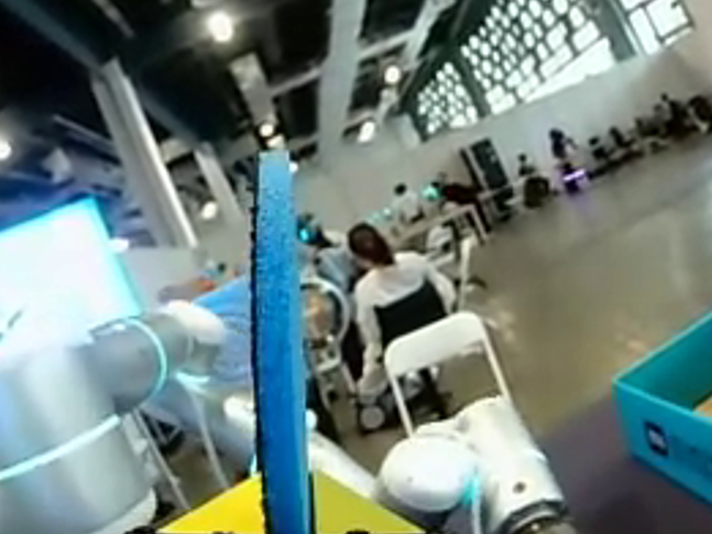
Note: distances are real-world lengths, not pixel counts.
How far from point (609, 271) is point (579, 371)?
1.679 metres

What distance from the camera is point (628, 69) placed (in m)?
6.726

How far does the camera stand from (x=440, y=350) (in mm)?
2346

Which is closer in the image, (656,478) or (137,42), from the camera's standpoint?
(656,478)

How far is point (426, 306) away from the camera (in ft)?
9.051

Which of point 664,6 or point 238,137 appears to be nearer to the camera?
point 664,6

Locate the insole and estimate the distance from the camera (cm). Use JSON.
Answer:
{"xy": [279, 385], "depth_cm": 8.7}

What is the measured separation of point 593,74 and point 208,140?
17.302ft

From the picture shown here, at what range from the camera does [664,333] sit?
291.1 centimetres

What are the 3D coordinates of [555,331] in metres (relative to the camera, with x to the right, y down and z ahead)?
(1.390, 0.441, 3.819)

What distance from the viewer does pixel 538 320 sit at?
4.187 m

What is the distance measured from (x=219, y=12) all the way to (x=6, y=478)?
22.277ft

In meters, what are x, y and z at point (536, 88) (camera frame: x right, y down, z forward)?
(2.551, -2.465, 7.494)

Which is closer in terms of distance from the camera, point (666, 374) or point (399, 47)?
point (666, 374)

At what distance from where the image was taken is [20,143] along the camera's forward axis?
5722 millimetres

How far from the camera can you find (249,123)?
7042 millimetres

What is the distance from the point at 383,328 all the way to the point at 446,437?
82.25 inches

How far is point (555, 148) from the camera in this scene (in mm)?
7225
